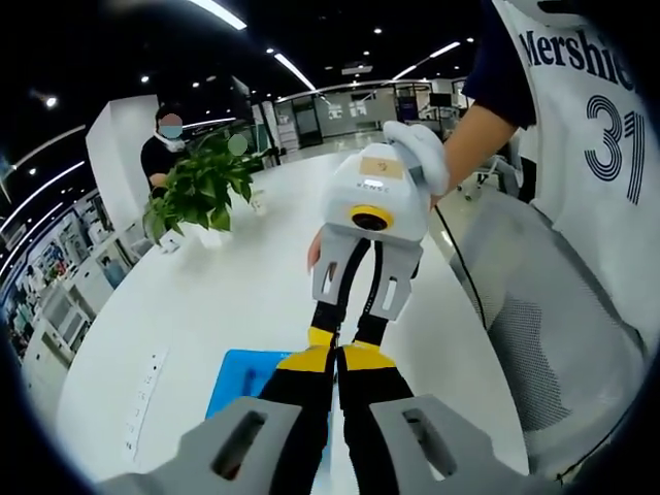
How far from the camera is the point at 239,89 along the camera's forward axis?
49.12 inches

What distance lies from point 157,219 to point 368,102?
20.557ft

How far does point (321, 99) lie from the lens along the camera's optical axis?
16.614 ft

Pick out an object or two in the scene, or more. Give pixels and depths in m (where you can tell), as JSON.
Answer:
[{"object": "mesh chair", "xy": [557, 351]}, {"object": "potted plant", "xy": [200, 185], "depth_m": 0.467}]

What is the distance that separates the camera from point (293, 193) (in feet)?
3.042

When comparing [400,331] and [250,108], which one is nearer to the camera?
[400,331]

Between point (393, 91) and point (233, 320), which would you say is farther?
point (393, 91)

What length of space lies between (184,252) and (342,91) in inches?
242.22

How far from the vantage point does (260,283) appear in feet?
1.476

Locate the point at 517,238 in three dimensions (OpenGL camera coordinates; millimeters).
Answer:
(286, 15, -251)

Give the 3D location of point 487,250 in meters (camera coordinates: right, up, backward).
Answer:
(0.267, -0.003, -0.312)

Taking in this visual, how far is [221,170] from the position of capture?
1.698 ft

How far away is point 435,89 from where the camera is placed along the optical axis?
4.331 m

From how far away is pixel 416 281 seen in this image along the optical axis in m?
0.370

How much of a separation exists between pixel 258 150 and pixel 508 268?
182.2 cm

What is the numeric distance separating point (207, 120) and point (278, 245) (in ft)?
17.408

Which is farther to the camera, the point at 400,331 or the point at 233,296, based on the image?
the point at 233,296

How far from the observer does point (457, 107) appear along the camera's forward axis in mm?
3837
